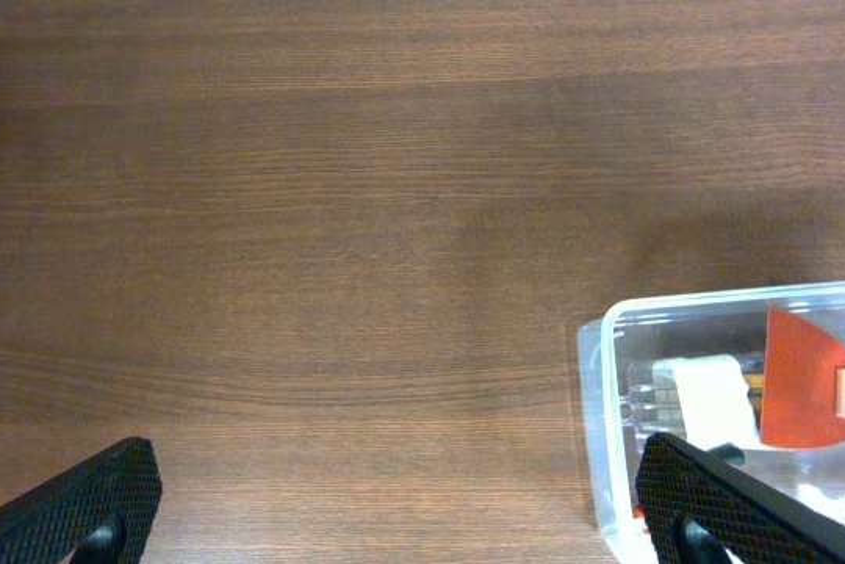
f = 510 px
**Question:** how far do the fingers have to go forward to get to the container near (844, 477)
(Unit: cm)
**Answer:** 20.3 cm from the fingertips.

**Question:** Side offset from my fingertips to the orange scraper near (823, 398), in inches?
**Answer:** 11.7 in to the right, roughly.

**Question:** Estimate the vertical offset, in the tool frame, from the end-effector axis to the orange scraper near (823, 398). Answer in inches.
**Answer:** It's 6.1 in down.

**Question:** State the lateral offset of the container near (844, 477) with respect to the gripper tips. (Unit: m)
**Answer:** Approximately 0.329 m to the right.

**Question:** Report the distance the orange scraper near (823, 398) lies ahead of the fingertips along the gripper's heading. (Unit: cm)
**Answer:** Around 21.2 cm to go.

